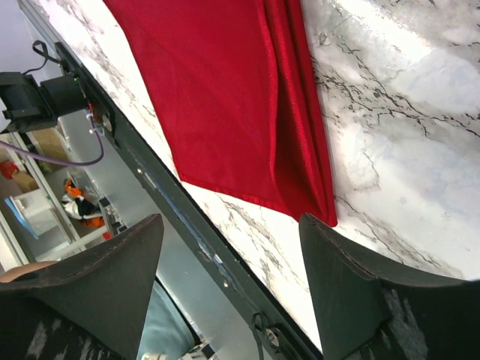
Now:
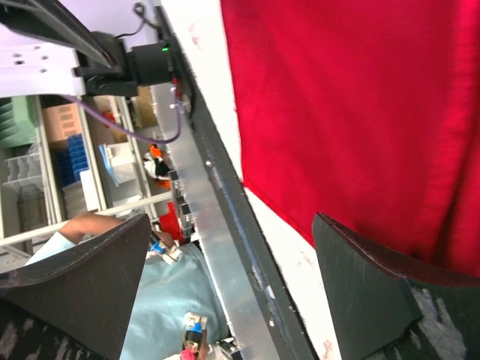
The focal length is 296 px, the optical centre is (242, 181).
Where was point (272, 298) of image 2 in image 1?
[221, 263]
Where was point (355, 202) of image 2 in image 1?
[248, 145]
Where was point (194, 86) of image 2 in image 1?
[112, 106]
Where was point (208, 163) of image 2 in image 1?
[138, 170]
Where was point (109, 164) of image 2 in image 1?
[22, 217]
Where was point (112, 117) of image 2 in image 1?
[13, 166]
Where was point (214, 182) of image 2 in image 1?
[149, 185]
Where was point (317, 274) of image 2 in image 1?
[243, 214]
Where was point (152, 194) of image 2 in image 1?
[81, 236]
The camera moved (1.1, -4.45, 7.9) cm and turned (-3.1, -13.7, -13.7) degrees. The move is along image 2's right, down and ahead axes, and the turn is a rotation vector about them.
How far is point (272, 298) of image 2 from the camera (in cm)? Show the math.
In image 1: (221, 263)
Lens distortion: small
Without the rotation = (221, 263) rotated by (3.1, 13.7, 13.7) degrees = (274, 248)
Disparity in y = 248 - 298 = -50 px
Pixels from centre = 248 - 181 = 67 px
Depth = (focal length * move down - pixels from centre * move ahead) / disparity = (296 * (-4.45) - 67 * 7.9) / (-50) = (-1317.2 - 529.3) / (-50) = -1846.5 / (-50) = 36.9 cm
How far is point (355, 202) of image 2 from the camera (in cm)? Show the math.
In image 1: (248, 145)
Lens distortion: small
Without the rotation = (248, 145) rotated by (3.1, 13.7, 13.7) degrees = (331, 138)
Disparity in y = 138 - 202 = -64 px
Pixels from centre = 138 - 181 = -43 px
Depth = (focal length * move down - pixels from centre * move ahead) / disparity = (296 * (-4.45) - (-43) * 7.9) / (-64) = (-1317.2 - (-339.7)) / (-64) = -977.5 / (-64) = 15.3 cm
